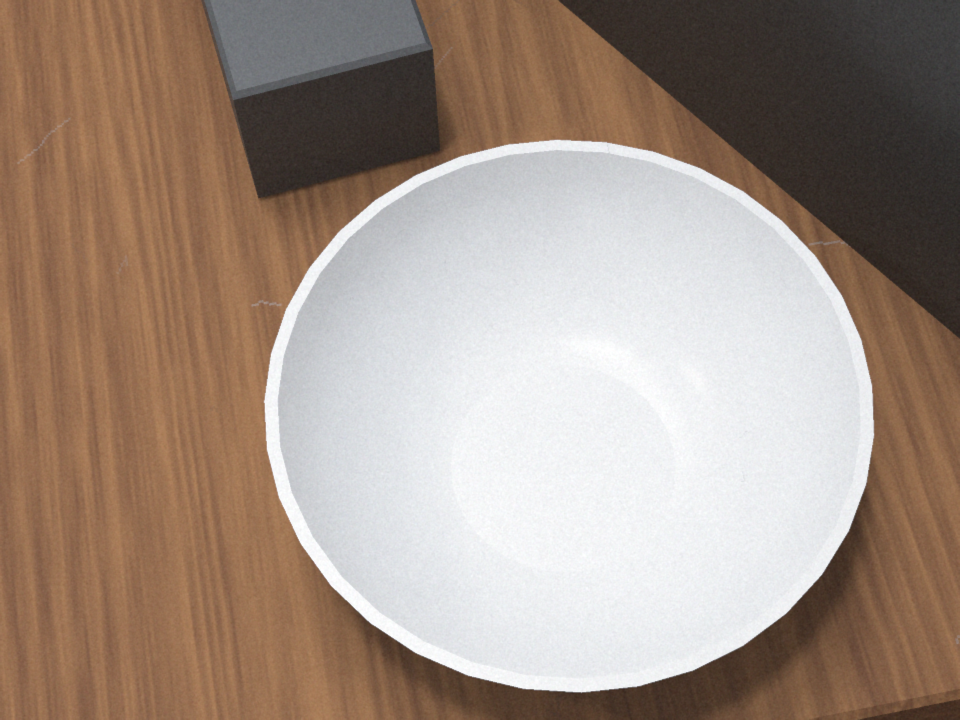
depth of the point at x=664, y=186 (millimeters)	427
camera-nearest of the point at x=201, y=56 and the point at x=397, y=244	point at x=397, y=244
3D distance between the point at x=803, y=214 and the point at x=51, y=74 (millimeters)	222
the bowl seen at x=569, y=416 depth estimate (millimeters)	440
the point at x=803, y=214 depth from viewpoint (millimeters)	471
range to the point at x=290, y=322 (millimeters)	405
